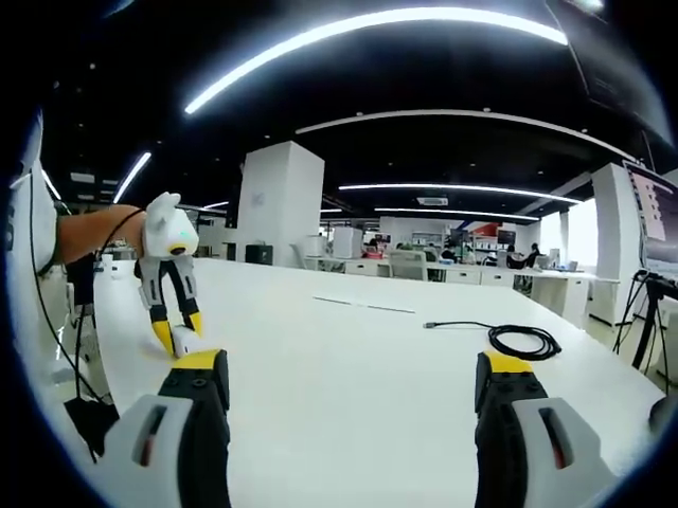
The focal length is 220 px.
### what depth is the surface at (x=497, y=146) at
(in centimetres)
269.8 centimetres

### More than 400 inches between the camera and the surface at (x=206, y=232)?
No

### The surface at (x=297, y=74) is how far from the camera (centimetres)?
176.2 centimetres

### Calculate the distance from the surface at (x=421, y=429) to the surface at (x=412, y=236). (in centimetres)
548.0 centimetres

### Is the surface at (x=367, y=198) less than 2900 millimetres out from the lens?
No

